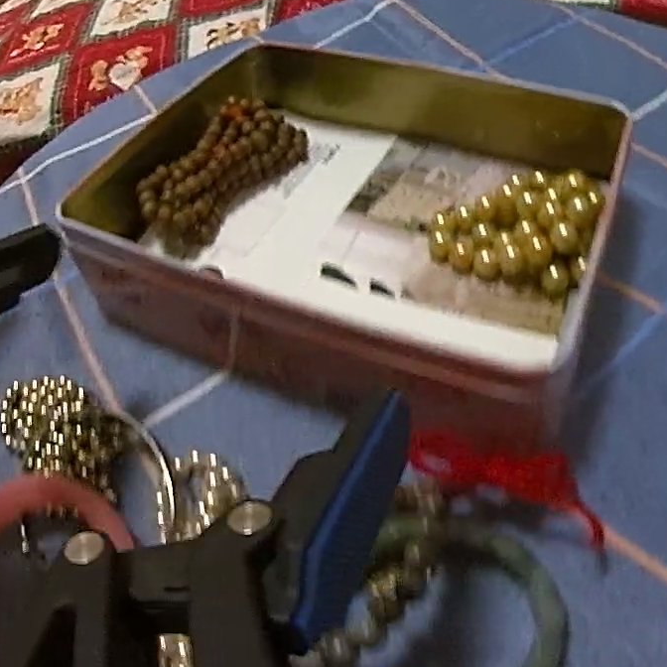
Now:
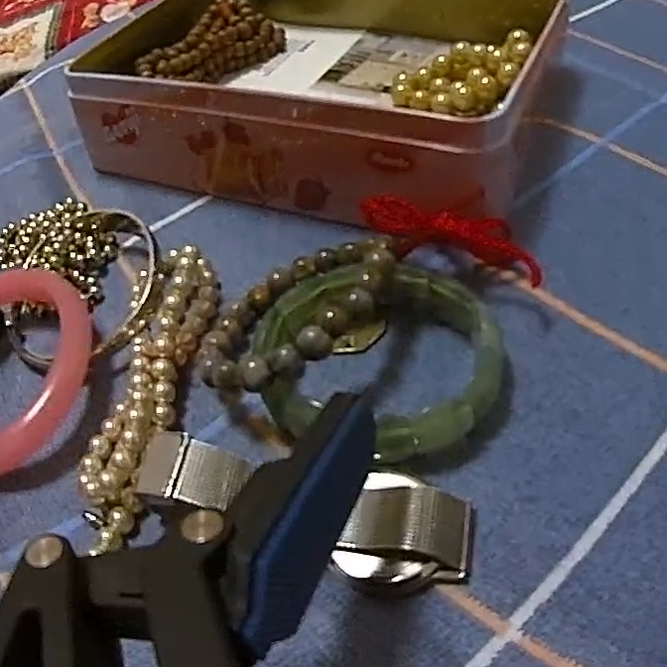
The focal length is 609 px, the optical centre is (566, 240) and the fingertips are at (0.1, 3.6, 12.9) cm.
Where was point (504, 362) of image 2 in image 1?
[563, 627]
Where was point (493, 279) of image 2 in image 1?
[548, 510]
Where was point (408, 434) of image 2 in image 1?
out of view
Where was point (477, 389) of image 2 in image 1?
[537, 663]
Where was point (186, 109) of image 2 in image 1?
[195, 293]
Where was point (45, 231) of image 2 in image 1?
[48, 413]
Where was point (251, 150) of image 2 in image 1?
[272, 347]
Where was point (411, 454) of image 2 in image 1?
out of view
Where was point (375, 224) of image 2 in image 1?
[420, 467]
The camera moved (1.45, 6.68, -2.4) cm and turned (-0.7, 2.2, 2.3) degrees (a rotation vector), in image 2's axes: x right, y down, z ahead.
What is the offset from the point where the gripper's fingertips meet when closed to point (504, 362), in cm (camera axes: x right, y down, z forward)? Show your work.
In image 1: (563, 627)
Lens distortion: too large to triangulate
Estimated depth ≈ 16.1 cm
Right of the camera = (x − centre x) × depth / focal length = (504 − 566) × 16.1 / 609 = -1.6 cm
Down from the camera = (y − centre y) × depth / focal length = (362 − 240) × 16.1 / 609 = 3.2 cm
From the fingertips = (right, down, depth) − fingertips = (-1.6, 3.2, 16.1) − (0.1, 3.6, 12.9) = (-1.7, -0.4, 3.2) cm
Between the fingers? no
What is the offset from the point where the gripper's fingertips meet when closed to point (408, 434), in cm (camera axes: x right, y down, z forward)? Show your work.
In image 1: out of view, so can't triangulate
Estimated depth ≈ 13.7 cm
Right of the camera ≈ -3.8 cm
Down from the camera ≈ 4.6 cm
From the fingertips = (right, down, depth) − fingertips = (-3.8, 4.6, 13.7) − (0.1, 3.6, 12.9) = (-3.9, 1.0, 0.8) cm
Between the fingers? maybe
